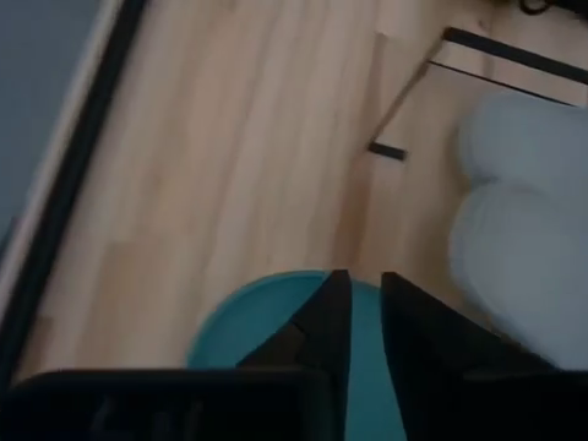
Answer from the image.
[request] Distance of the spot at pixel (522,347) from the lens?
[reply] 0.219 meters
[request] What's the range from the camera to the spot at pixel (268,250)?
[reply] 0.388 meters
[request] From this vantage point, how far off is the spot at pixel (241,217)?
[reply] 0.391 meters
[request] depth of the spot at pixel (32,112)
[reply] 1.281 meters
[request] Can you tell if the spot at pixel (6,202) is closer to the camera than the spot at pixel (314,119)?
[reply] No
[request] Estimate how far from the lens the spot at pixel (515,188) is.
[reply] 0.232 meters
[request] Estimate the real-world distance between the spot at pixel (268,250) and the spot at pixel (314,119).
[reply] 0.146 meters
